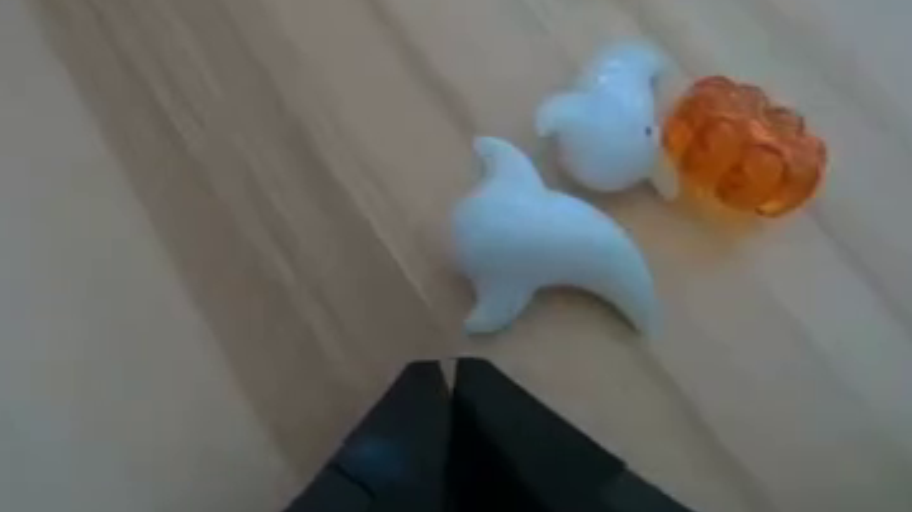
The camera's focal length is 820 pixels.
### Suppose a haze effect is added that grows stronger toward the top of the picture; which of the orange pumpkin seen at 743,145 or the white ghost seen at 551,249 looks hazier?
the orange pumpkin

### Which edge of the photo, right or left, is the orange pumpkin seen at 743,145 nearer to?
right

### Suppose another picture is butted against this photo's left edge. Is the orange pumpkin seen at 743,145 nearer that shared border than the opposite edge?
no

